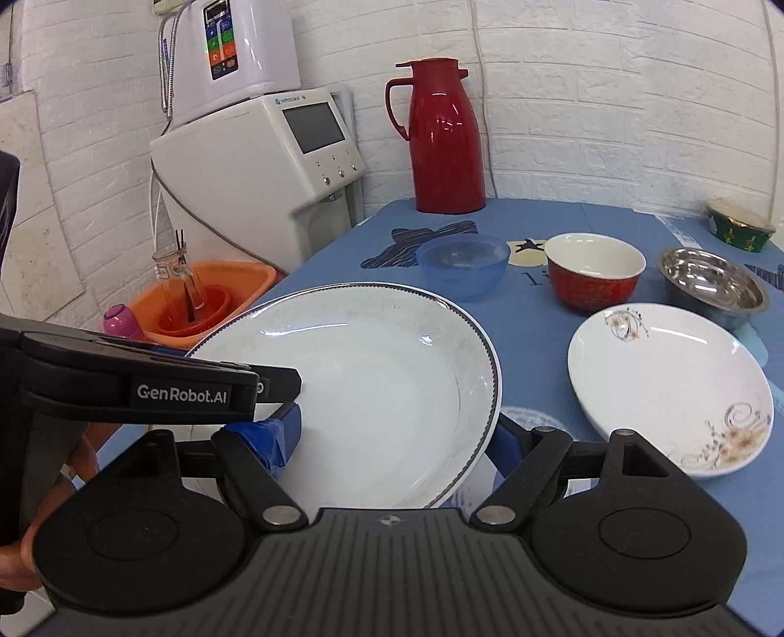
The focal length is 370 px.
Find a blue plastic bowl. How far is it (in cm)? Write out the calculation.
Pixel: (450, 255)
Edge pixels: (421, 267), (505, 267)
Size in pixels = 505 − 421 = 84 px
Actual size ≈ 8.6 cm
Depth = focal length × actual size / size in pixels = 370 × 8.6 / 84 = 37.9 cm
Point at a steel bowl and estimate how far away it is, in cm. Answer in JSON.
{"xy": [706, 284], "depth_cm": 30.0}
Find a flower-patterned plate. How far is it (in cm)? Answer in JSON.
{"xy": [660, 372], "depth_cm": 23.8}
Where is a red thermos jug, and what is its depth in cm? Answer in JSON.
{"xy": [442, 135], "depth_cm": 58.6}
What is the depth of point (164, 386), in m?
0.10
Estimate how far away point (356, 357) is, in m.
0.18
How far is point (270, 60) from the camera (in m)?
0.54
